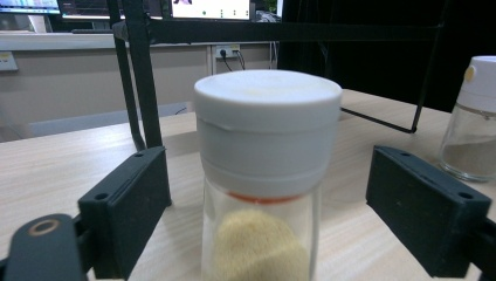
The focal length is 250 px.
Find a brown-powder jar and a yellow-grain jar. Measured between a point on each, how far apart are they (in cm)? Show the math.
Brown-powder jar: pixel (474, 117), depth ~ 25.3 cm
Yellow-grain jar: pixel (266, 176), depth ~ 8.4 cm
Offset across the image ~ 22.4 cm
Depth offset = 25.3 - 8.4 = 16.9 cm
Total distance = sqrt(offset across the image**2 + depth offset**2) = sqrt(22.4**2 + 16.9**2) = 28.1 cm
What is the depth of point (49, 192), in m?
0.25
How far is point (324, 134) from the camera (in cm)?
8.5
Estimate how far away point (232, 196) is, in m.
0.09
